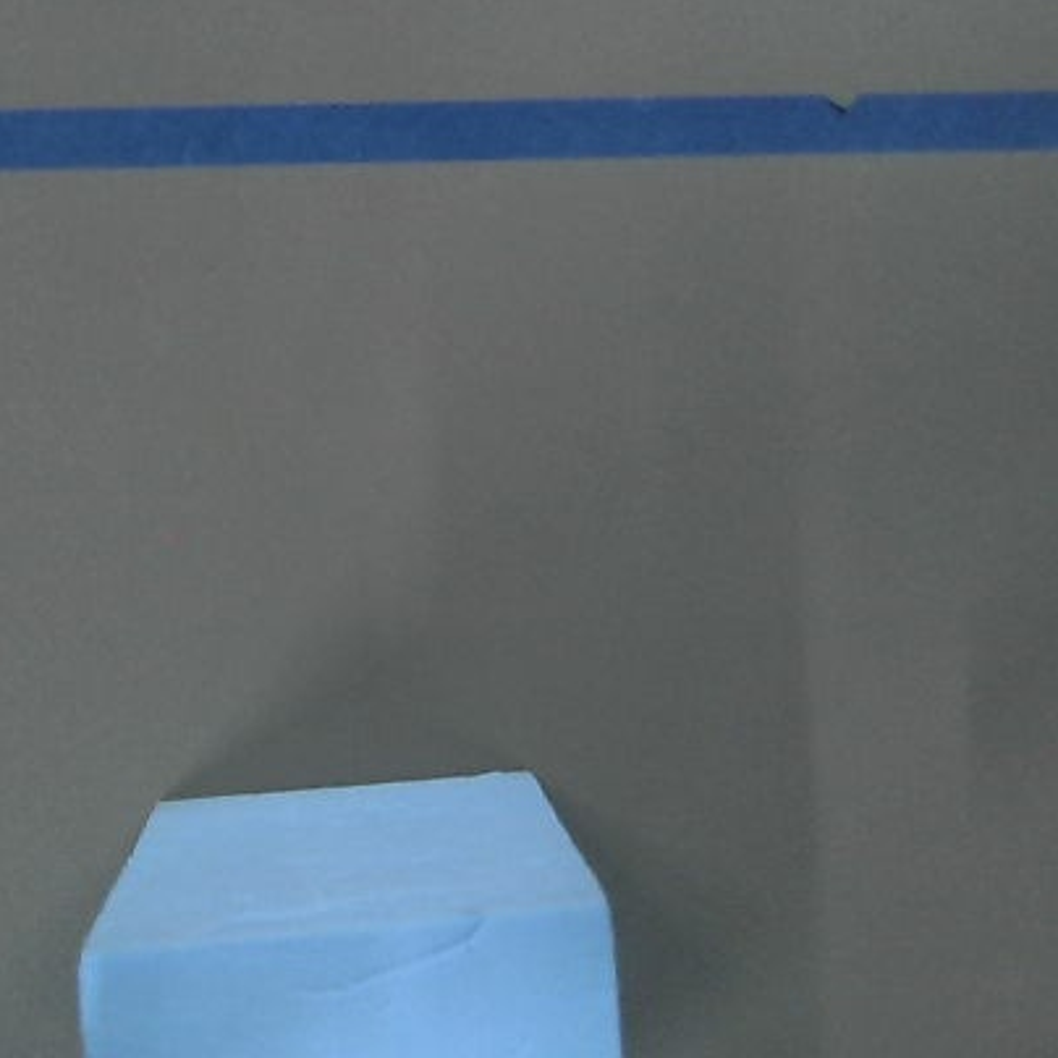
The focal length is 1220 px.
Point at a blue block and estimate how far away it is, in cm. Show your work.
Position in the image: (388, 920)
Endpoints: (100, 915), (608, 915)
Apparent span = 608 - 100 = 508 px
Real span ≈ 6.3 cm
Distance from the camera = focal length × real span / apparent span = 1220 × 6.3 / 508 = 15.1 cm
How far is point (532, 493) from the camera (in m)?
0.201
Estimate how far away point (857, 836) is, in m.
0.202
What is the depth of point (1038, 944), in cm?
20.3
